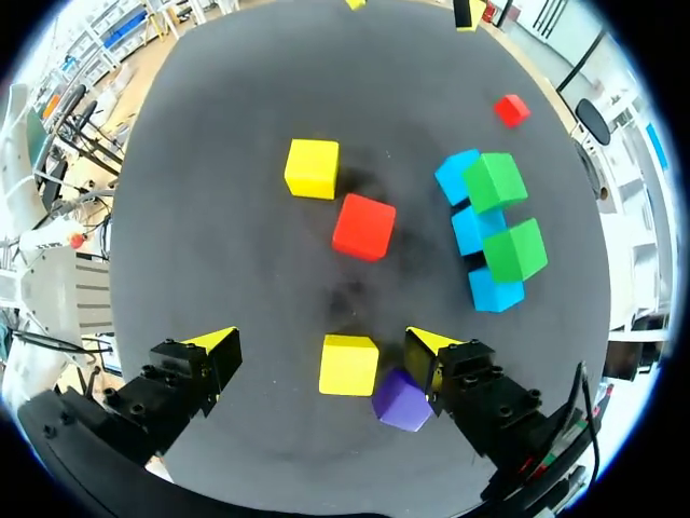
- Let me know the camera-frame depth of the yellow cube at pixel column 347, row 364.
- Its depth is about 11.1 centimetres.
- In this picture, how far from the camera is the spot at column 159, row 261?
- Around 15.3 centimetres.
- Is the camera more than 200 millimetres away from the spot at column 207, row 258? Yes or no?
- No.
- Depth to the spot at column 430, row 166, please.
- Roughly 16.3 centimetres.
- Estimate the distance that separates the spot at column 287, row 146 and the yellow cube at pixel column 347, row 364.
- roughly 16.1 centimetres
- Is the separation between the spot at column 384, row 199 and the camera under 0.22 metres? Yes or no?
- Yes.
